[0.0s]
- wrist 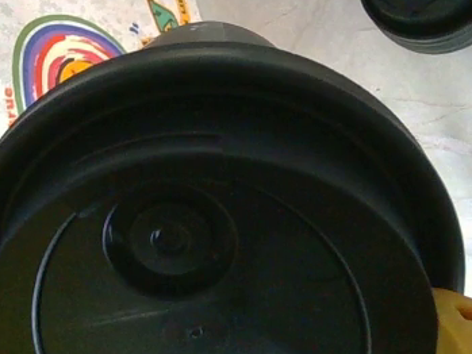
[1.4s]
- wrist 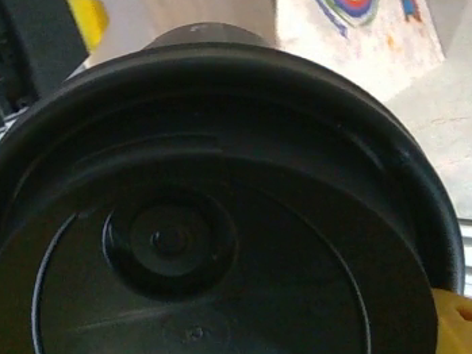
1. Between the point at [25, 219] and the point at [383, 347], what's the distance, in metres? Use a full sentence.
Taking depth into account, the point at [25, 219] and the point at [383, 347] are 0.056 m apart.
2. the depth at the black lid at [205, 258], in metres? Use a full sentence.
The black lid at [205, 258] lies at roughly 0.080 m from the camera.
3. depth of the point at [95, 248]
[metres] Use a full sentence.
The camera's distance to the point at [95, 248] comes out to 0.077 m.
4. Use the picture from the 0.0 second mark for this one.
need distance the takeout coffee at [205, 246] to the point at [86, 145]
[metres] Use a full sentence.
A string stretched from the takeout coffee at [205, 246] to the point at [86, 145] would measure 0.023 m.
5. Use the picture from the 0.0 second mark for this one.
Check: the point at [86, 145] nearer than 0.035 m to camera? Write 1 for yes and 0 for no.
0
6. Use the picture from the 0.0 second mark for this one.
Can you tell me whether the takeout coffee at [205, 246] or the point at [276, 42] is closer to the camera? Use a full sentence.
Comparing the takeout coffee at [205, 246] with the point at [276, 42], the nearer to the camera is the takeout coffee at [205, 246].
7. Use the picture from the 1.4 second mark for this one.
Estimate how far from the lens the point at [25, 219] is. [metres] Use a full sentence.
The z-distance from the camera to the point at [25, 219] is 0.073 m.
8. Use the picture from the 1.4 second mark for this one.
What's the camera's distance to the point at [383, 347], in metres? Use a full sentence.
The camera sees the point at [383, 347] at a depth of 0.083 m.
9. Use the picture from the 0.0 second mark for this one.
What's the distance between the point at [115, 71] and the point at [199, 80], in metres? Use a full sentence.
As the crow flies, the point at [115, 71] to the point at [199, 80] is 0.013 m.
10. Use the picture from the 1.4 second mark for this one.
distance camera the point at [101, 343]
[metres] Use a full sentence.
The range from the camera to the point at [101, 343] is 0.082 m.
